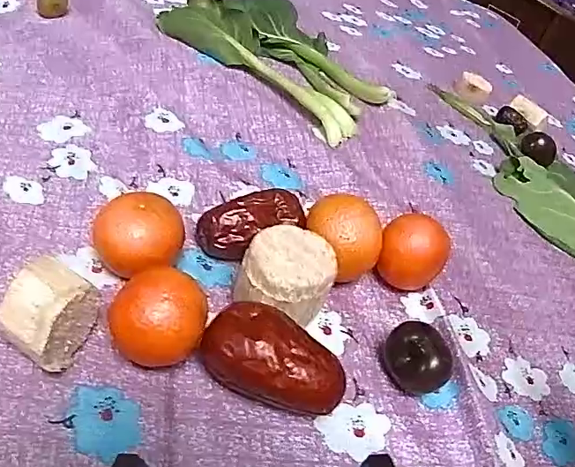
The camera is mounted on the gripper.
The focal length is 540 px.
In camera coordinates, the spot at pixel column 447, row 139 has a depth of 362 mm.
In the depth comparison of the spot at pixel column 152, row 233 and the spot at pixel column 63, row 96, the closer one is the spot at pixel column 152, row 233.
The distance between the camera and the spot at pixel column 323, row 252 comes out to 194 mm.
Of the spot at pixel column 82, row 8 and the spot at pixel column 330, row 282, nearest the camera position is the spot at pixel column 330, row 282.
